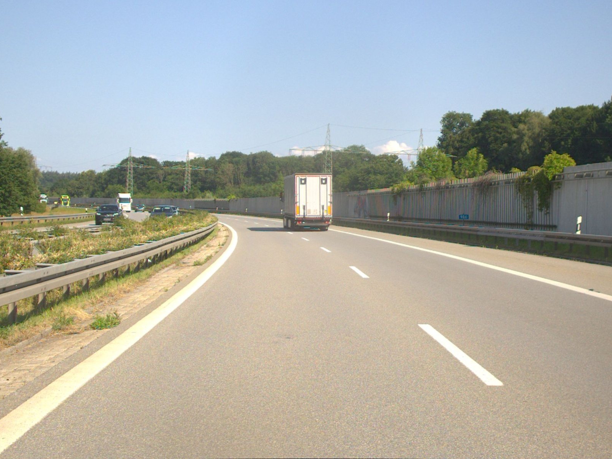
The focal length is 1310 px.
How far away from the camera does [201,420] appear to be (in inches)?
372

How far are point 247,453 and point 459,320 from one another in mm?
9937

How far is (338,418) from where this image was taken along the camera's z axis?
9.48 meters

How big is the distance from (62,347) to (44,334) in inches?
35.9

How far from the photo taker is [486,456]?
810 cm

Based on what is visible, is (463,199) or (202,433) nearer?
(202,433)

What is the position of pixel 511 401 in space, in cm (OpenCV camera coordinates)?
(161, 134, 1026)

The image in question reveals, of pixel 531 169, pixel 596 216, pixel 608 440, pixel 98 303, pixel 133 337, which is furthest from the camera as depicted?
pixel 531 169

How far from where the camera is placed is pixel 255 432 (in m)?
8.95

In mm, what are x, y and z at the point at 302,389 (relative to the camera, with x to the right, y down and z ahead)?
(-28, 1336, 11007)

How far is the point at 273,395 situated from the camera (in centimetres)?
1065

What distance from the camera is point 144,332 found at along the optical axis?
1616 cm

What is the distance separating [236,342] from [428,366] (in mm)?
3017

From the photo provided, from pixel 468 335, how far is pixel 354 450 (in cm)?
750

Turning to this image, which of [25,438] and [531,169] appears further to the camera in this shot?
[531,169]

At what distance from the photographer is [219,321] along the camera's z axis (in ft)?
57.7

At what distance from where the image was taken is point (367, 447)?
8357 millimetres

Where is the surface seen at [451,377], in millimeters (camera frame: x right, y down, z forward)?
(1310, 1317, 11757)

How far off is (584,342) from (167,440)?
7.41m

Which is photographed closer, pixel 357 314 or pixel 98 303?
pixel 357 314

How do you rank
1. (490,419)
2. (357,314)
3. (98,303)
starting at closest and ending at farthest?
(490,419), (357,314), (98,303)

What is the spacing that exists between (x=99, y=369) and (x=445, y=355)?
142 inches

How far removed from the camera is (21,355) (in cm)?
1402
